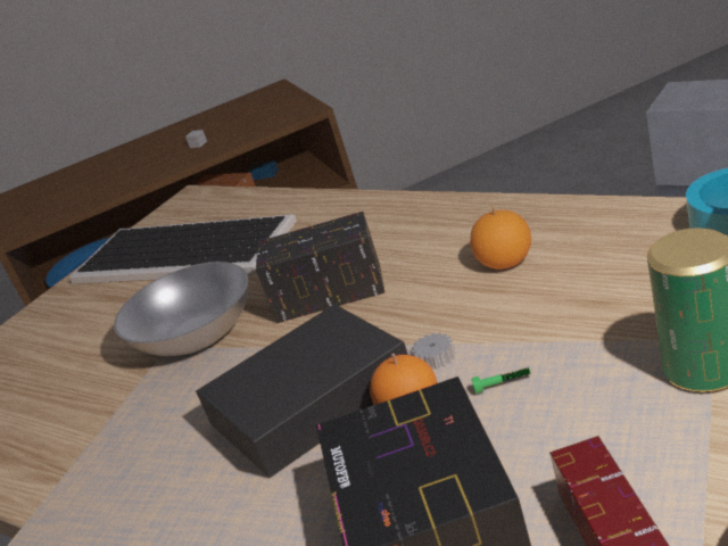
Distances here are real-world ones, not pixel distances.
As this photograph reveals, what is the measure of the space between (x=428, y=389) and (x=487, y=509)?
0.147 metres

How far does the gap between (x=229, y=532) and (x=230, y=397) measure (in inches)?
5.35

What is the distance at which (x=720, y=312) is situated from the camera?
70.6cm

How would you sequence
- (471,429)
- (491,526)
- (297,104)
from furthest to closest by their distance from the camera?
1. (297,104)
2. (471,429)
3. (491,526)

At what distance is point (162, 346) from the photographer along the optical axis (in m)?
0.979

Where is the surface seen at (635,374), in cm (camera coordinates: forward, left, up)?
(79.1, -23.5, -8.8)

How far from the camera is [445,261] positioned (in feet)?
3.440

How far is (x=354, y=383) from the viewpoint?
83.4cm

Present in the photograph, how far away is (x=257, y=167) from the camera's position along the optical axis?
81.50 inches

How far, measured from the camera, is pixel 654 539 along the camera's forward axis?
582mm

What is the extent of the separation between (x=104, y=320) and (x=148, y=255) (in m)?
0.128

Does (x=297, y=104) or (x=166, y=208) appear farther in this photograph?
(x=297, y=104)

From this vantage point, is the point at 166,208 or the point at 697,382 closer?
the point at 697,382

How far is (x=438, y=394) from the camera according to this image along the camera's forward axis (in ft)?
2.428

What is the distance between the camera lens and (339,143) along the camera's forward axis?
1.878 m

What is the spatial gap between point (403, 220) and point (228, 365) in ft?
1.033

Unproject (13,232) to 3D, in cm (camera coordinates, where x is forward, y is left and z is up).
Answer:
(174.4, 66.9, 7.7)
